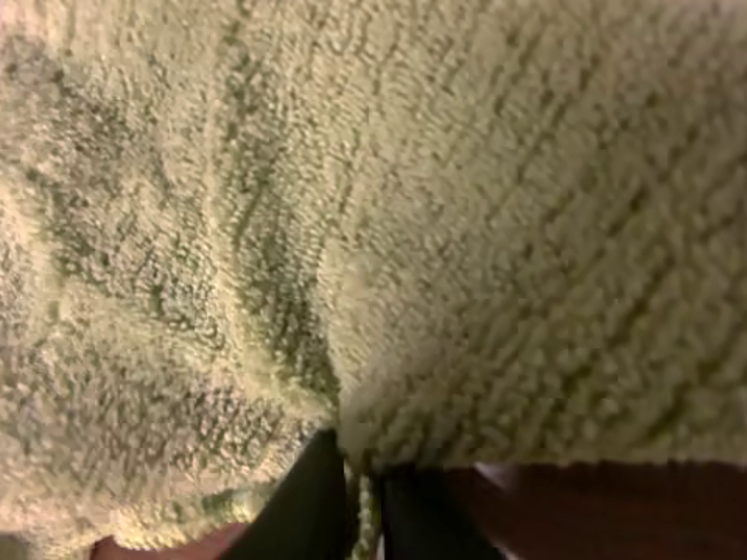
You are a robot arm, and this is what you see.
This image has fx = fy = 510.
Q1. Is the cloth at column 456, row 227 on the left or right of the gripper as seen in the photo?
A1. right

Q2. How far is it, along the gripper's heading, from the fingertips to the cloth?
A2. approx. 0.7 centimetres

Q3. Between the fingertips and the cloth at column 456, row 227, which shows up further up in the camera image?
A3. the cloth at column 456, row 227

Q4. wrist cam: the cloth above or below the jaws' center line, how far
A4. up by 4.4 centimetres

